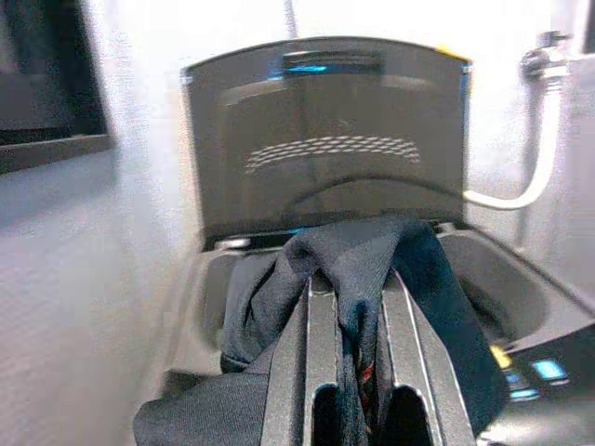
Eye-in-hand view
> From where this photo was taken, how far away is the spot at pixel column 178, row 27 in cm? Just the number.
61.8
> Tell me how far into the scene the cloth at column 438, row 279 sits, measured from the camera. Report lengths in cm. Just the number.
11.7
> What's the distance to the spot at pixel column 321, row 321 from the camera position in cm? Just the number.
7.8
